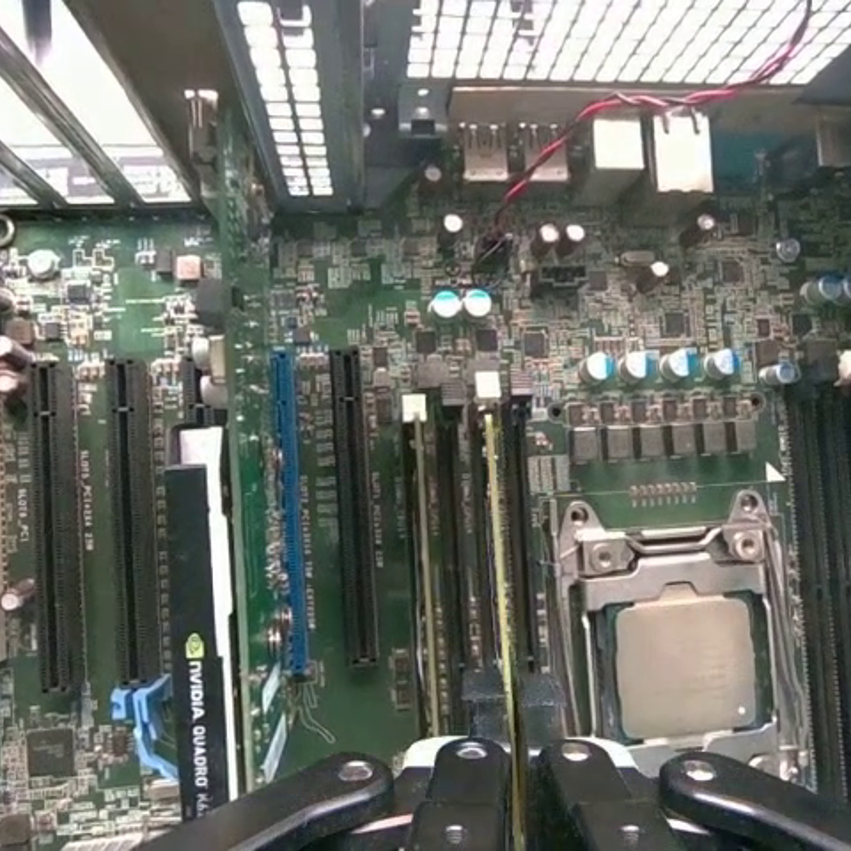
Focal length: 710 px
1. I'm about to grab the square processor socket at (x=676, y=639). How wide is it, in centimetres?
Around 4 centimetres, I'd say.
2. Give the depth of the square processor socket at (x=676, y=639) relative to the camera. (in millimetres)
Roughly 211 millimetres.
